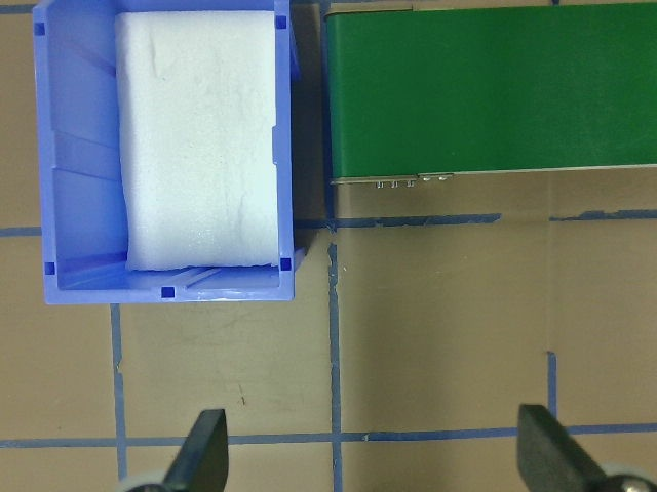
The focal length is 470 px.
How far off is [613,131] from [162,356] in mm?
508

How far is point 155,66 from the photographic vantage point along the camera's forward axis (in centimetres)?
47.2

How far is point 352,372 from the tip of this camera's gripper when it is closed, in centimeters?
37.2

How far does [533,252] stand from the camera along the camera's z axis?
514 millimetres

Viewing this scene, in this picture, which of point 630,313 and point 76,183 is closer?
point 76,183

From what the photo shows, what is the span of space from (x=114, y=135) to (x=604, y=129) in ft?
1.537

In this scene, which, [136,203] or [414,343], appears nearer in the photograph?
[136,203]

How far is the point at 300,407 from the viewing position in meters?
0.526

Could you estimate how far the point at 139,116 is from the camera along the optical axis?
18.64 inches

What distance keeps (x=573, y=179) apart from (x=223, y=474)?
0.489 m

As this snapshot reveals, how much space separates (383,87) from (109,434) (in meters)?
0.472

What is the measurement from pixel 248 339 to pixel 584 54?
435 millimetres

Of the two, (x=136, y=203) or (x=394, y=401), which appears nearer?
(x=136, y=203)

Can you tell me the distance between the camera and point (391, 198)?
1.676 ft

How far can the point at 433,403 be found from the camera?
0.525 m

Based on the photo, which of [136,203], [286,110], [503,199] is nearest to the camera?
[286,110]

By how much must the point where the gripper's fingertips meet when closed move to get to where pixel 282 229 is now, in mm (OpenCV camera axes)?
(-52, -71, 219)

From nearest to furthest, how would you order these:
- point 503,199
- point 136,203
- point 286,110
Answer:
point 286,110 → point 136,203 → point 503,199

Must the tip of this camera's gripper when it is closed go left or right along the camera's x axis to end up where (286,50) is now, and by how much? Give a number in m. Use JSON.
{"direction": "left", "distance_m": 0.049}

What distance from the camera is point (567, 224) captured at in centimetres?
51.2

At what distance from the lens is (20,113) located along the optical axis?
1.660ft

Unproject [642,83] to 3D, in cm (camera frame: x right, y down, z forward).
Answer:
(28.5, -14.9, 43.6)

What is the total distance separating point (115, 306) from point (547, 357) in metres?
0.477

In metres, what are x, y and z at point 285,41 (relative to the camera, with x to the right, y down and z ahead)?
(-0.038, -0.164, 0.382)

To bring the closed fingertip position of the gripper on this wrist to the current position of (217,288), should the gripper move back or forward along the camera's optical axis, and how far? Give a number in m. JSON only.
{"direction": "forward", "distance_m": 0.219}

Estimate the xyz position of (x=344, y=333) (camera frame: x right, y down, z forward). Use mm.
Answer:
(13, 97, 520)

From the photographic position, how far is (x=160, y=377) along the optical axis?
52.4 centimetres
